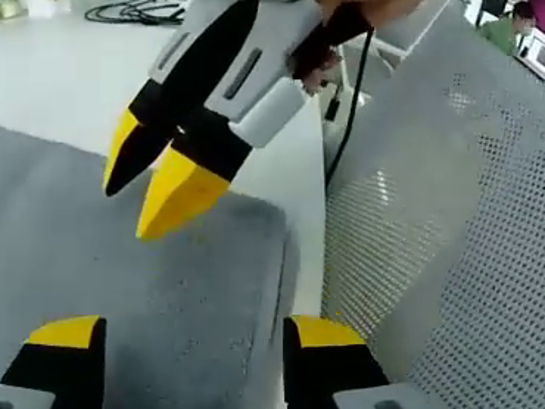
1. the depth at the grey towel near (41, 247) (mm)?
~153 mm
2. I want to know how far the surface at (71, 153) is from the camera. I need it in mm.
~204 mm
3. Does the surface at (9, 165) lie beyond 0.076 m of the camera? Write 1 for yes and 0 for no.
1
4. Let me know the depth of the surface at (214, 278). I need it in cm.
~17.7 cm
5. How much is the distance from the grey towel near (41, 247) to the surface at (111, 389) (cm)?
~9.9 cm
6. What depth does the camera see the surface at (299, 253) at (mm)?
~207 mm
